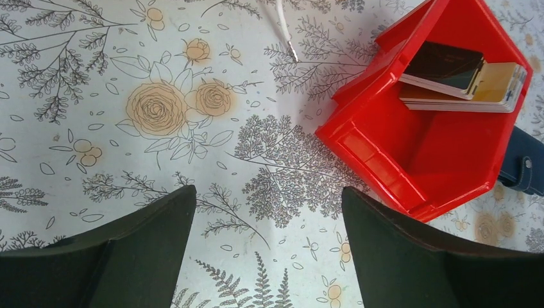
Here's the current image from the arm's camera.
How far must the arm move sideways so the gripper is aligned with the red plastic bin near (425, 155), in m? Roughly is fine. Right: 0.15 m.
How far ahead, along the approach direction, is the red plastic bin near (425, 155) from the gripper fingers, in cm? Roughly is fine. 9 cm.
